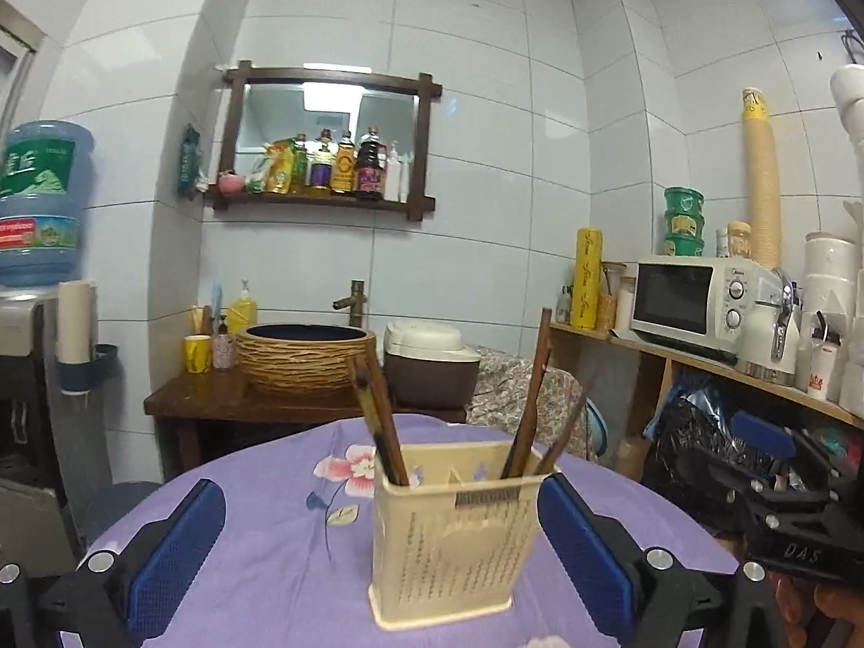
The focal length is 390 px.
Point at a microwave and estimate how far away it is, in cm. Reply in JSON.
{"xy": [692, 305], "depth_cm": 80.5}
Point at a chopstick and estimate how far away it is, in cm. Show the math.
Pixel: (365, 370)
Edges: (360, 354), (396, 485)
Apparent size = sqrt((396 - 360)^2 + (485 - 354)^2) = 136 px
Real size: about 9.3 cm
Distance = focal length * real size / apparent size = 390 * 9.3 / 136 = 26.7 cm
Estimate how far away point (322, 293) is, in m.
1.28
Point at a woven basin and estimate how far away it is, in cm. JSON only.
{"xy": [294, 359], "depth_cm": 88.1}
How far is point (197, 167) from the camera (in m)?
0.89
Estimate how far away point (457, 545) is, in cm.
27.1
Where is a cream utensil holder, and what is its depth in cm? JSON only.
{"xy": [452, 539], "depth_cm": 26.9}
